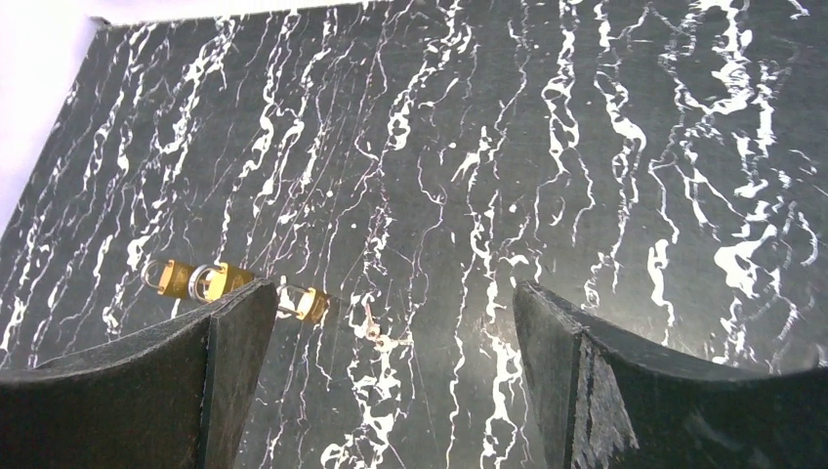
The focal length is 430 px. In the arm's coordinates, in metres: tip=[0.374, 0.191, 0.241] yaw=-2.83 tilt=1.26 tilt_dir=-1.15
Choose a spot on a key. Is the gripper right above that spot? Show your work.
Key: at (371, 327)
Spot straight below the gripper: (490, 352)
Error right in the image ≈ -0.106 m
Error up in the image ≈ 0.027 m
Image right, in the arm's axes = (cos(yaw), sin(yaw)) = (cos(-2.83), sin(-2.83)) = (-0.952, -0.307)
Image up, in the arm's axes = (-sin(yaw), cos(yaw)) = (0.307, -0.952)
Move = error right × image right + error up × image up = -0.106 × (-0.952, -0.307) + 0.027 × (0.307, -0.952) = (0.109, 0.007) m
New position = tip + move = (0.374, 0.191) + (0.109, 0.007) = (0.483, 0.198) m
Length of the move = √(0.109² + 0.007²) = 0.109 m
Lined up (within 0.02 m)? 0.109 ≥ 0.02, so no
